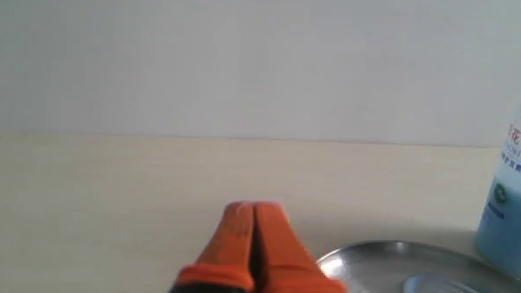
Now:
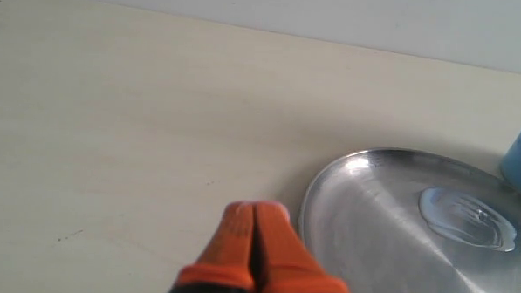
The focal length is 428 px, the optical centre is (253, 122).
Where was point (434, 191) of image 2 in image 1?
[415, 279]
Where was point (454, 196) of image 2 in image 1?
[435, 283]
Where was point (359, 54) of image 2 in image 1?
[324, 151]
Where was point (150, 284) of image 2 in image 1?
out of view
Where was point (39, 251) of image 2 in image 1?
out of view
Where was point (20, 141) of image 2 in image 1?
out of view
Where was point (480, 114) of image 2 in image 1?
[446, 194]
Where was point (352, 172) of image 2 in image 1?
[331, 273]
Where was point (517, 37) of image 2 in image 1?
[464, 116]
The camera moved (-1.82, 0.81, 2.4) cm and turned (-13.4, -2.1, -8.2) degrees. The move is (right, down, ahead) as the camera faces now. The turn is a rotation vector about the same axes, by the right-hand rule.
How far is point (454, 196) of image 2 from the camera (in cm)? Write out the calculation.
Match in image 1: (435, 283)
Lens distortion: small
Without the rotation = (435, 283) rotated by (13.4, 2.1, 8.2) degrees = (425, 202)
Parallax in x = 425 − 454 = -29 px
Pixels from centre = 425 − 253 = 172 px
Depth = (focal length × move right − pixels from centre × move ahead) ÷ parallax = (428 × (-1.82) − 172 × 2.4) ÷ (-29) = (-778.96 − 412.8) ÷ (-29) = -1191.76 ÷ (-29) = 41.1 cm
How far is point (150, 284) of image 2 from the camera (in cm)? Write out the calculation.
Match in image 1: out of view, so can't triangulate
Depth ≈ 28.8 cm
